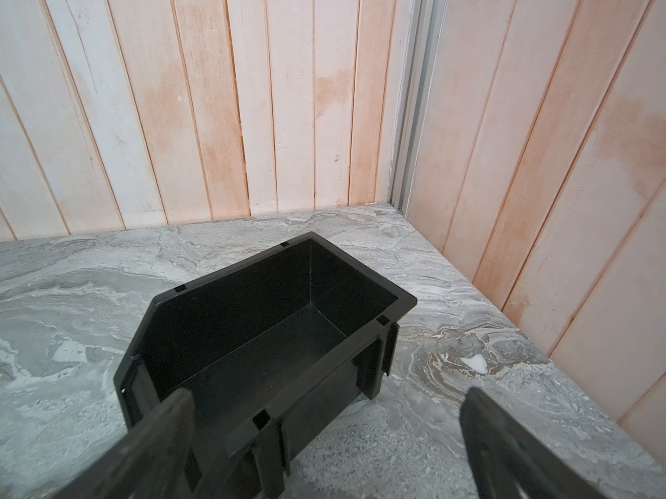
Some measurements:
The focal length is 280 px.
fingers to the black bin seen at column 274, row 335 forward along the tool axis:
147 mm
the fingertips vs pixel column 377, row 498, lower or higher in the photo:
higher
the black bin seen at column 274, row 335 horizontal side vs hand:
left
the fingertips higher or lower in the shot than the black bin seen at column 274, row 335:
lower
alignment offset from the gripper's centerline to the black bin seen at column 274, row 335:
left: 60 mm, down: 107 mm
